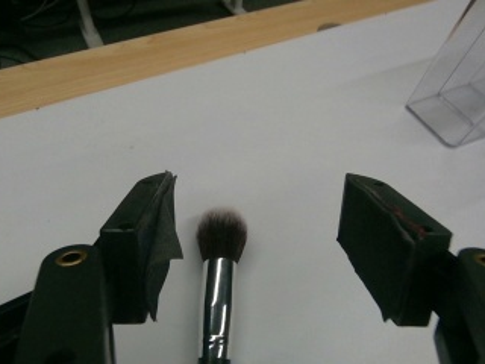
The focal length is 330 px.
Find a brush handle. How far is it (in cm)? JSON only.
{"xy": [220, 269], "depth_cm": 18.4}
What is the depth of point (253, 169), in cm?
25.1
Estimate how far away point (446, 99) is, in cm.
26.8
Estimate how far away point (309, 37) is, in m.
0.361
